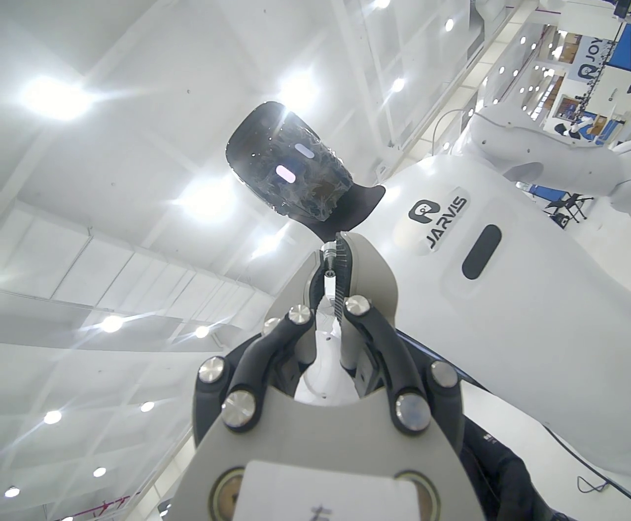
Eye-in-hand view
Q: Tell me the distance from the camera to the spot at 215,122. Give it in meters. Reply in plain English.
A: Its depth is about 2.48 m.
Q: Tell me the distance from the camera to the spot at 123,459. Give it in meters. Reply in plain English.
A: Its depth is about 4.27 m.
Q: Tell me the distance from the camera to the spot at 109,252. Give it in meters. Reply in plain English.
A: Its depth is about 2.55 m.
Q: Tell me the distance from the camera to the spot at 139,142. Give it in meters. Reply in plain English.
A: Its depth is about 2.16 m.
